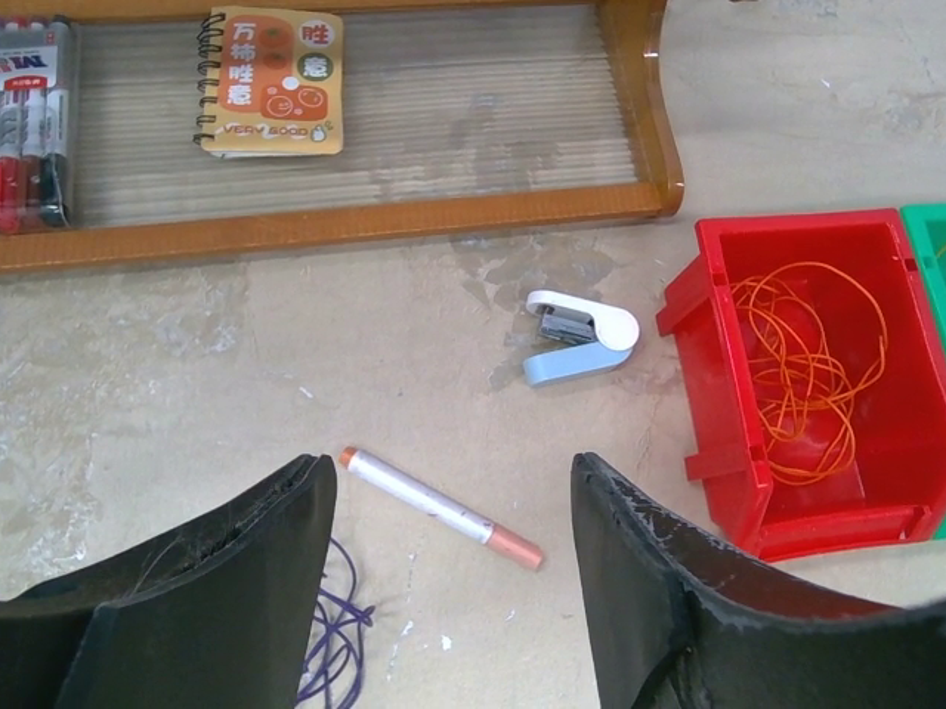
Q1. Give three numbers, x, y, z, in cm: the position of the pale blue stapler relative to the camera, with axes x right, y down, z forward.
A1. (6.4, -2.0, 37.0)

